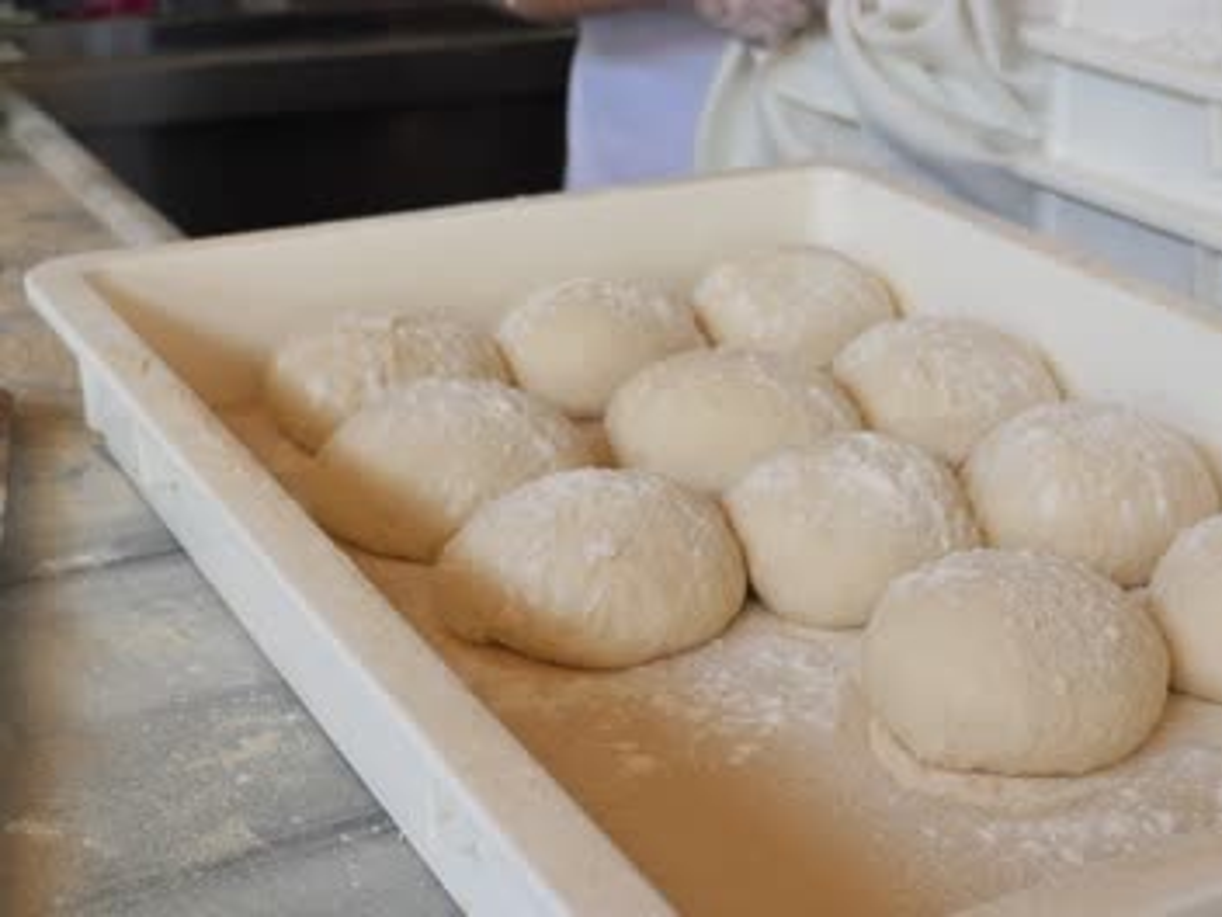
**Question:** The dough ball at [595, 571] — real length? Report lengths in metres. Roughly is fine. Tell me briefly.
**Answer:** The longest side of the dough ball at [595, 571] is approximately 0.11 metres.

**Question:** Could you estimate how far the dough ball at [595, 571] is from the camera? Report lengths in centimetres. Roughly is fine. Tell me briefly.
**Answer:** The range from the camera to the dough ball at [595, 571] is 106 centimetres.

